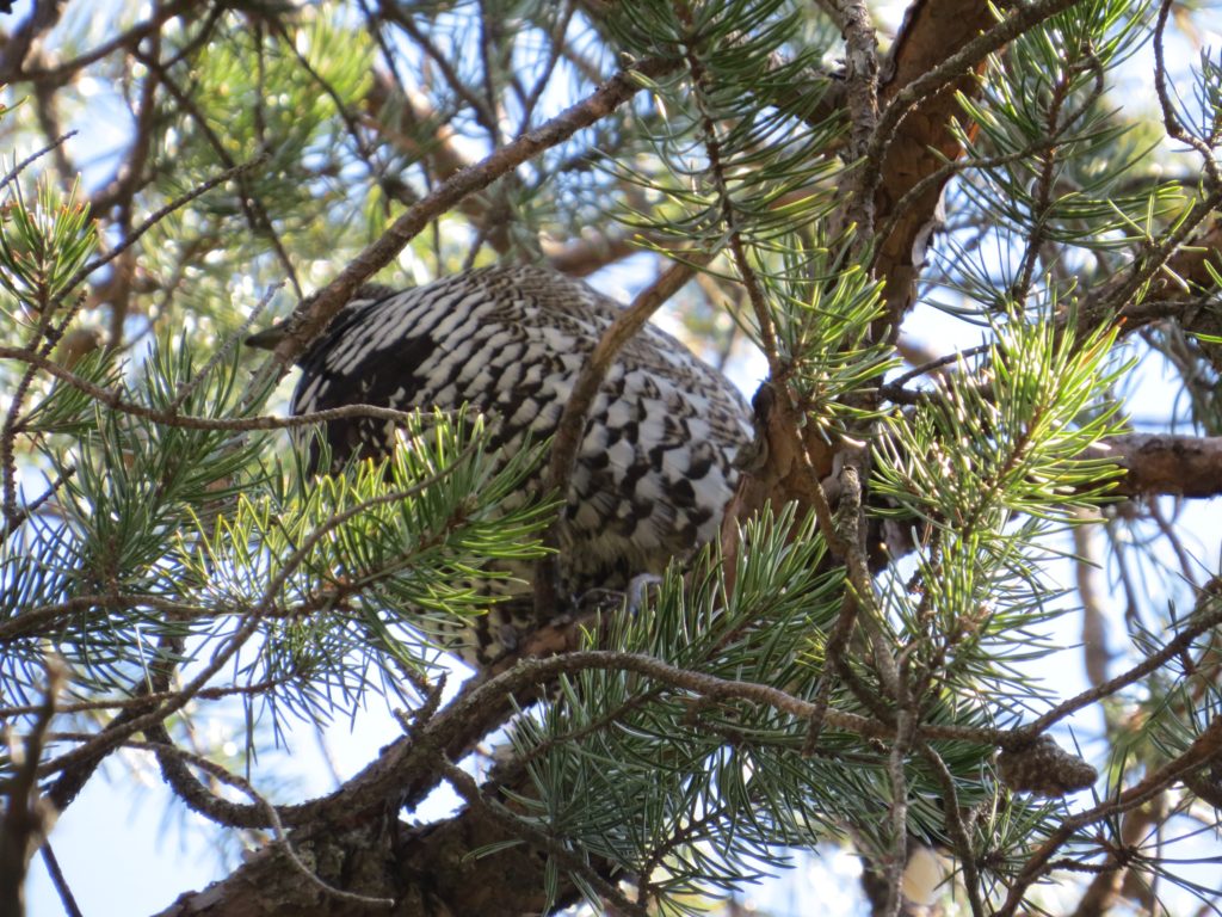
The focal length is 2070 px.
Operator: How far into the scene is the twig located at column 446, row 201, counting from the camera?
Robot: About 841 mm
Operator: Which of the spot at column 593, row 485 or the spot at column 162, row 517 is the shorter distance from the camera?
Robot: The spot at column 162, row 517
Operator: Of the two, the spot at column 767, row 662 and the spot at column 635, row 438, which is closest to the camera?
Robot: The spot at column 767, row 662
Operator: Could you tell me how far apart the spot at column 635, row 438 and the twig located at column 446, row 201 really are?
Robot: About 266 mm
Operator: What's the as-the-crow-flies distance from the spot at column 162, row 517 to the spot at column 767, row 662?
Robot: About 231 mm
